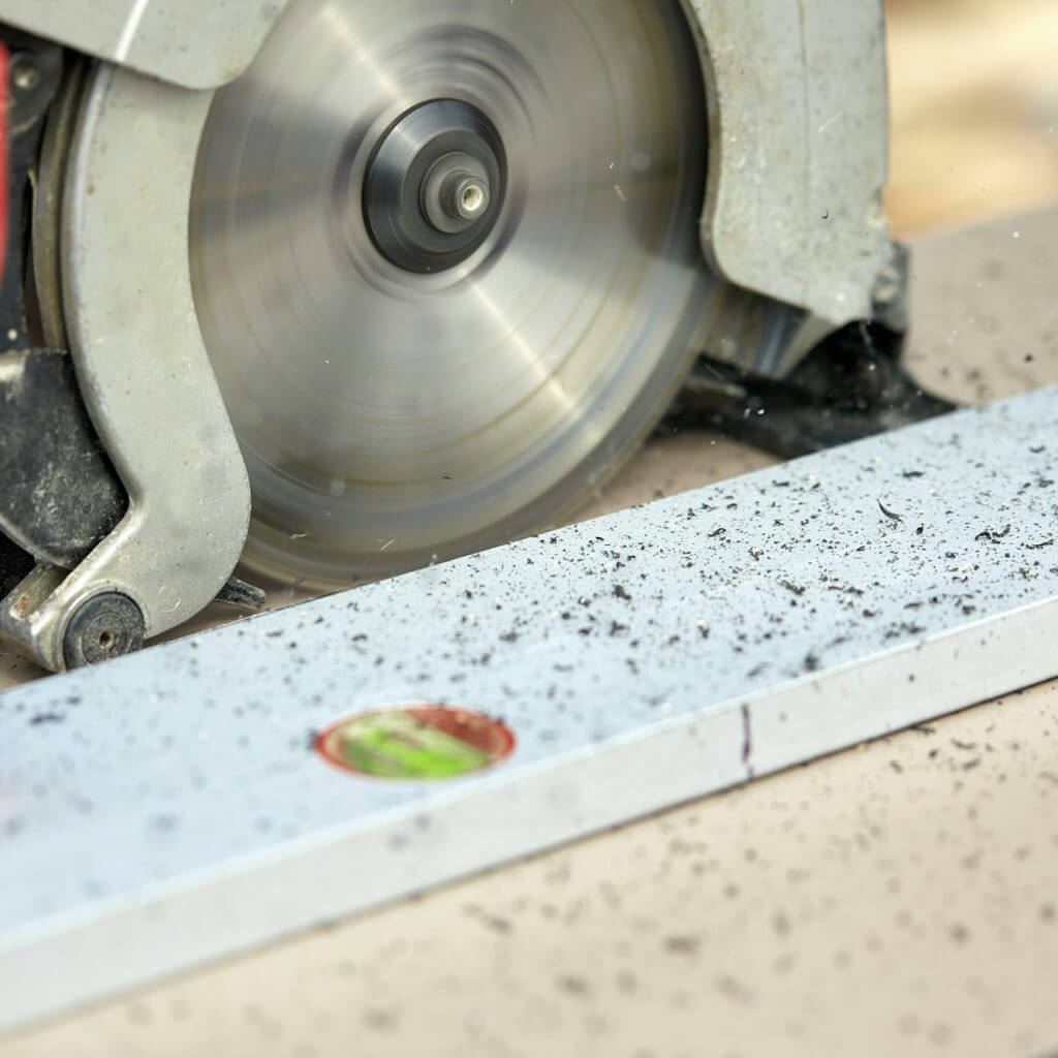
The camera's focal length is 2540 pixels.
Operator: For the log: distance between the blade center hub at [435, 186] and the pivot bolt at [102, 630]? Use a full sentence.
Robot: The distance of the blade center hub at [435, 186] from the pivot bolt at [102, 630] is about 5.0 inches.
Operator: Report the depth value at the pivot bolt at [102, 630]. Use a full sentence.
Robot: The pivot bolt at [102, 630] is at a depth of 21.8 inches.
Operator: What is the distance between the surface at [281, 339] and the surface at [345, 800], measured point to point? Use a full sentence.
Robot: The segment joining the surface at [281, 339] and the surface at [345, 800] has a length of 5.5 inches.
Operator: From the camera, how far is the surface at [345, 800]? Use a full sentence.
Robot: From the lens, the surface at [345, 800] is about 18.7 inches away.
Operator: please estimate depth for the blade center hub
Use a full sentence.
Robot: The camera depth at the blade center hub is 22.8 inches.
